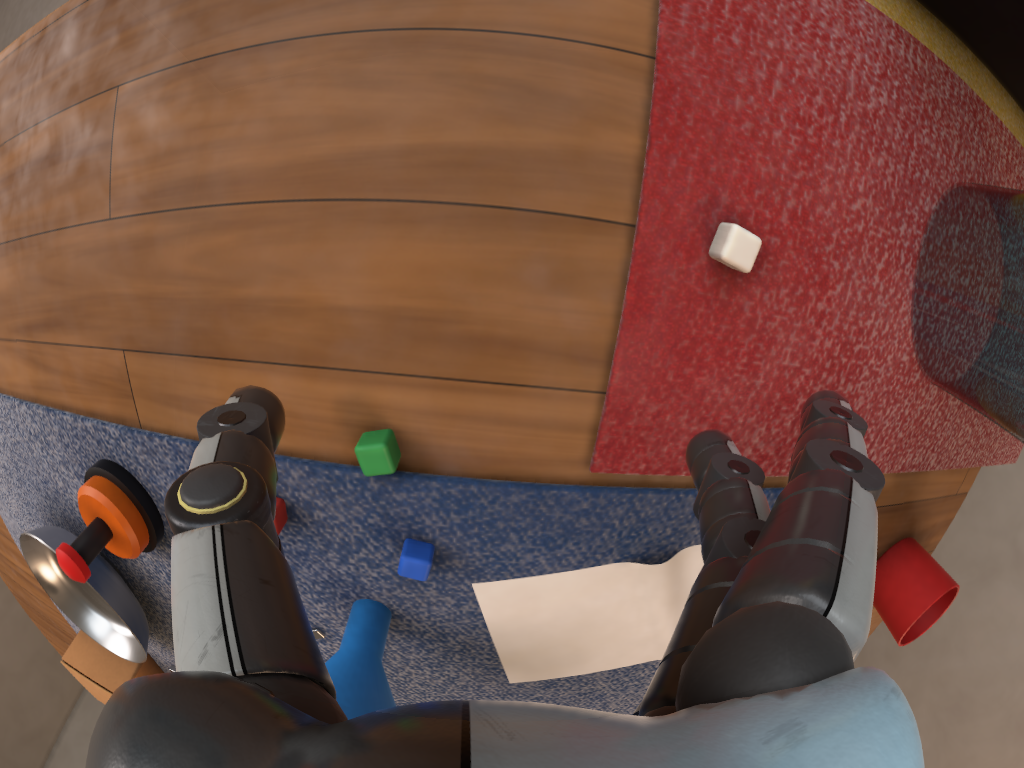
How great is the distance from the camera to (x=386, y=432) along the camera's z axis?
0.752 feet

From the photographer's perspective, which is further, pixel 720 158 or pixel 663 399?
pixel 663 399

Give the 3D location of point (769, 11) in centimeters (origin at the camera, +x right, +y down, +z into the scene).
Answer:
(13.9, -20.1, 13.9)

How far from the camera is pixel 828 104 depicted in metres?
0.159

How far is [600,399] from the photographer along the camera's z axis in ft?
0.760

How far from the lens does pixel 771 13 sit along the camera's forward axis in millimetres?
140

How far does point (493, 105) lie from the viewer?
0.171 metres

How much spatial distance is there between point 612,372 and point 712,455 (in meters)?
0.085

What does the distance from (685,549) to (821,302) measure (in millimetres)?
188

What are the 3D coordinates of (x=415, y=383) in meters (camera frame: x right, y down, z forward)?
(-0.051, 0.000, 0.225)

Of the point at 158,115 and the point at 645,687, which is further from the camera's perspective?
the point at 645,687

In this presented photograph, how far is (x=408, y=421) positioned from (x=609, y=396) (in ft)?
0.364

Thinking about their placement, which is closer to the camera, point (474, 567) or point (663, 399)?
point (663, 399)

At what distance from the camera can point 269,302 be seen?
0.205m

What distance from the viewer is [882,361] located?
221 mm

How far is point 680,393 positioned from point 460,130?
0.178 m

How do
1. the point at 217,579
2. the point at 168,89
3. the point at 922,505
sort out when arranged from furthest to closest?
the point at 922,505, the point at 168,89, the point at 217,579

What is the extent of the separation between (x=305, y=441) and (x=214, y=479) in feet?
0.534

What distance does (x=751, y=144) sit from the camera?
172mm

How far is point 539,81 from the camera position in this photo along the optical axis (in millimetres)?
167

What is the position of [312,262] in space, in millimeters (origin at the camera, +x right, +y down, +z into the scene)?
(-102, -62, 198)

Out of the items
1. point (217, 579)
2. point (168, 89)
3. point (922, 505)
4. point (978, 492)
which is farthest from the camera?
point (978, 492)

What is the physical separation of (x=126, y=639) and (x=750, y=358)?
69.6cm
